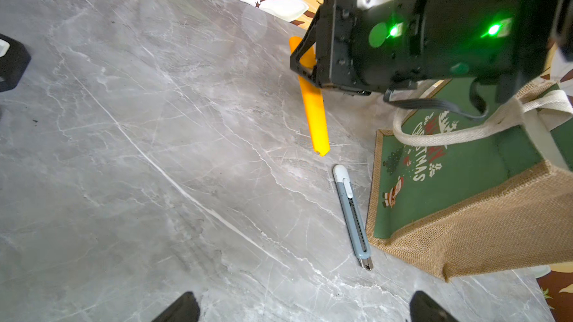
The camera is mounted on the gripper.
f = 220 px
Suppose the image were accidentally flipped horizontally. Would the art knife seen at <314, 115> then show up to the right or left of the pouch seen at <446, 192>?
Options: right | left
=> right
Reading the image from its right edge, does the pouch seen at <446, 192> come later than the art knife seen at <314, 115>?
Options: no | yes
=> no
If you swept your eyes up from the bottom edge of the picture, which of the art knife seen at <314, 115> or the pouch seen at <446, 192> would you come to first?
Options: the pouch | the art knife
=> the pouch
